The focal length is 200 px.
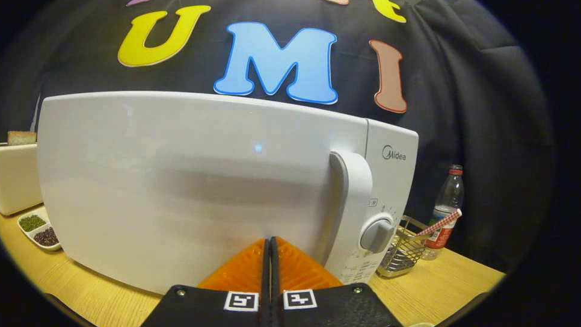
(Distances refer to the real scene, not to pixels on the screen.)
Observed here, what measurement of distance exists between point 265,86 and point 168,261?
482 mm

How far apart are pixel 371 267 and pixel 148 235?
0.744 ft

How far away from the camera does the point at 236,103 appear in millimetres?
116

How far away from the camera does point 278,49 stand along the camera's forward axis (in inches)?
18.68

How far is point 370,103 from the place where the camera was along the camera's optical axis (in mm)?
533

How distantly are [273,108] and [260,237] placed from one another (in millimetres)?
105

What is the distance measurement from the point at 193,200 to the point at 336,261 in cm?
11.4

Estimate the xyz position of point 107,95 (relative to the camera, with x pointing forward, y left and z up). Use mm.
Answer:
(87, 129, 57)

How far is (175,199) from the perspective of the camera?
115 mm

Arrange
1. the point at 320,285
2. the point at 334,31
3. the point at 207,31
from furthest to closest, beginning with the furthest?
the point at 334,31
the point at 207,31
the point at 320,285

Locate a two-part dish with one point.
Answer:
(39,230)

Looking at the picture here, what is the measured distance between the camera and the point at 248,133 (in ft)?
0.399

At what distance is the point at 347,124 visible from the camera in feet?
0.459

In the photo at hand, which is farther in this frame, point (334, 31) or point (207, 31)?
point (334, 31)

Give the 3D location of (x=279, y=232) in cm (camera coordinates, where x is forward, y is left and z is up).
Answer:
(13.8, 0.7, -5.8)

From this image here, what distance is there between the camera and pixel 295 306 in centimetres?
5.7

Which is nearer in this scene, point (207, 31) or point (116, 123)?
point (116, 123)

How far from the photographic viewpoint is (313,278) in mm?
87
